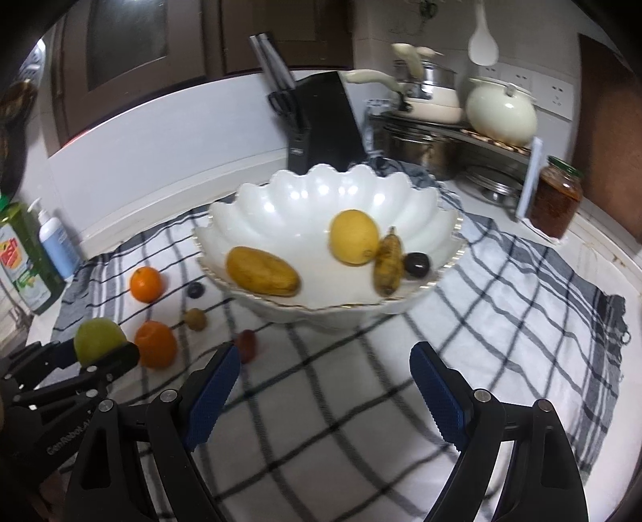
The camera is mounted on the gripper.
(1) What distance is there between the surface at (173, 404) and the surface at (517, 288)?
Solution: My estimate is 33.6 cm.
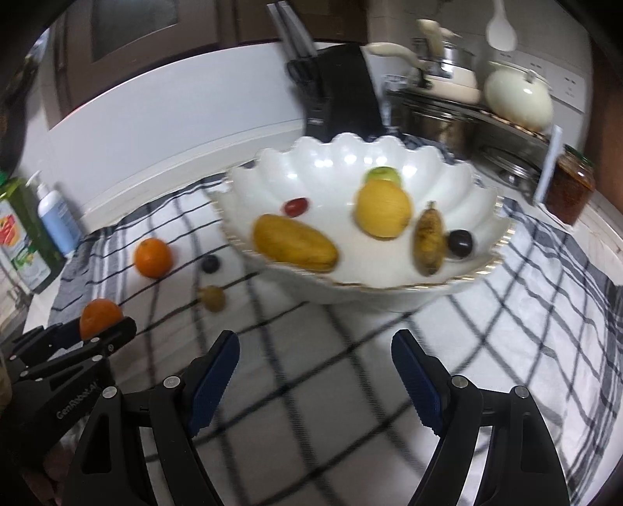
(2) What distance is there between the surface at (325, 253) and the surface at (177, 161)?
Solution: My estimate is 38.2 cm.
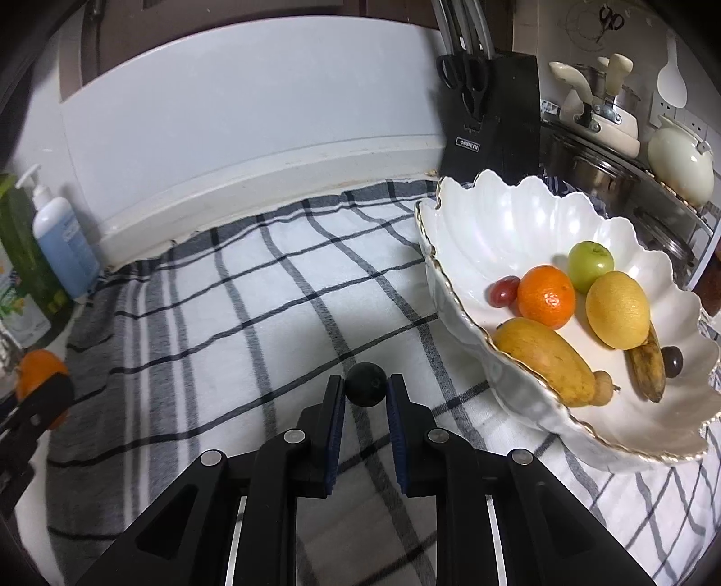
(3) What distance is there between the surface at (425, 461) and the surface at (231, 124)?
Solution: My estimate is 35.9 cm.
